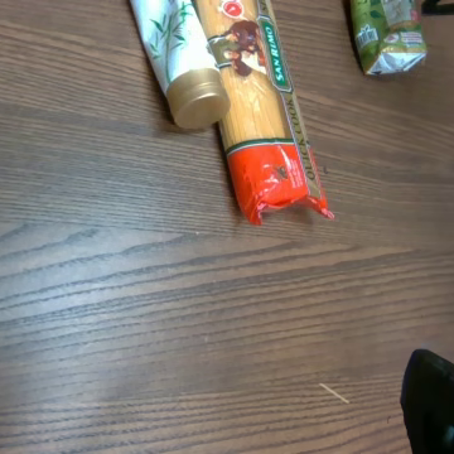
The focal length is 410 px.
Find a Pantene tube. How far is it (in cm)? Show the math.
Location: (172, 33)
Edges: (154, 69), (207, 48)
Size in the image = sqrt((207 - 154)^2 + (69 - 48)^2) = 57 px
Physical size ≈ 4.6 cm
Distance = focal length * physical size / size in the image = 410 * 4.6 / 57 = 33.1 cm
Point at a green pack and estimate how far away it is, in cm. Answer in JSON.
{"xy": [390, 44], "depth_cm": 42.9}
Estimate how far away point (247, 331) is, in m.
0.328
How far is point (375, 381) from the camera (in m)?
0.364
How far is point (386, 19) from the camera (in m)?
0.432
